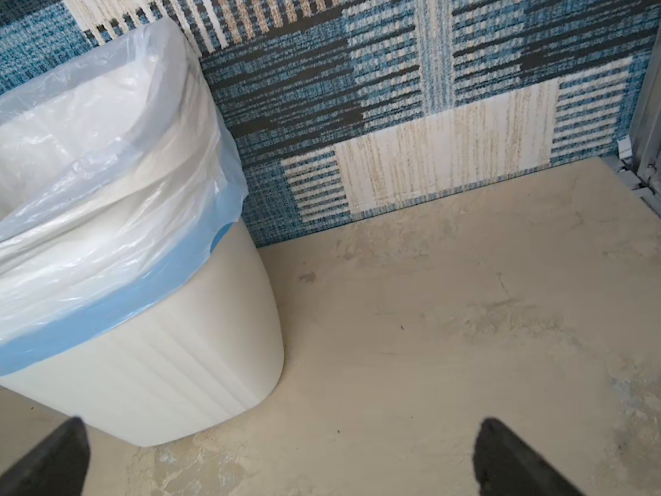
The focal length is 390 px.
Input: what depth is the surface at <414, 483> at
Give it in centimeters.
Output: 34.0 centimeters.
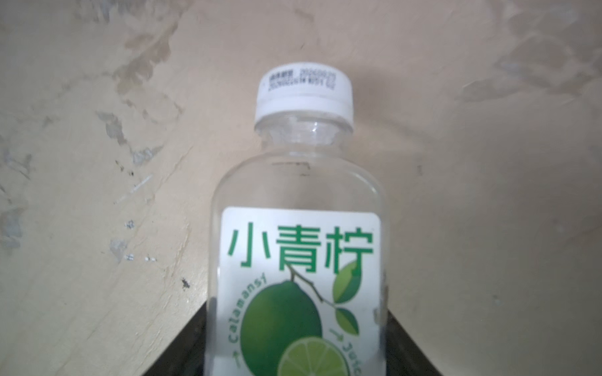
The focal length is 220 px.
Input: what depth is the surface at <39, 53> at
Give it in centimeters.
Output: 20.1 centimeters.
